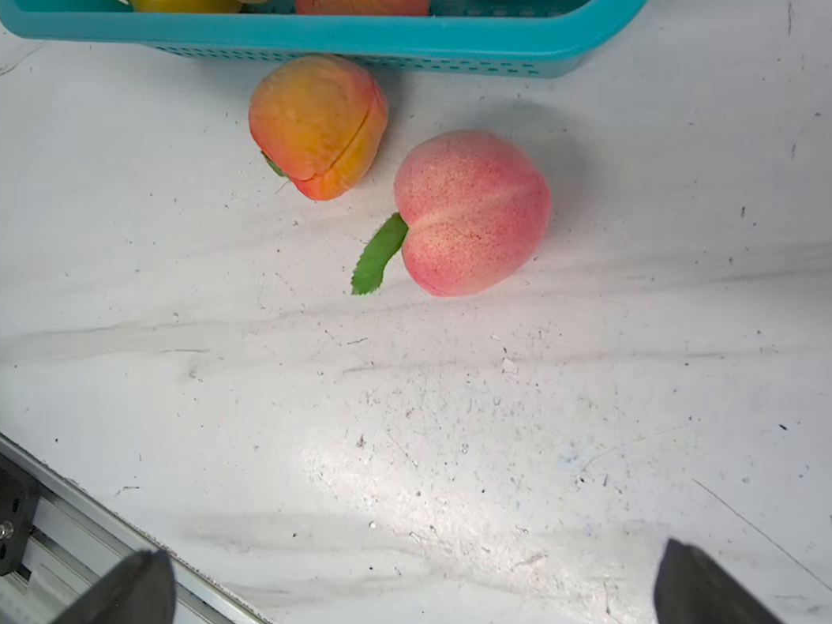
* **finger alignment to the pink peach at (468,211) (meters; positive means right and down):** 0.022, -0.010
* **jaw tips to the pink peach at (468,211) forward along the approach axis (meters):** 0.153
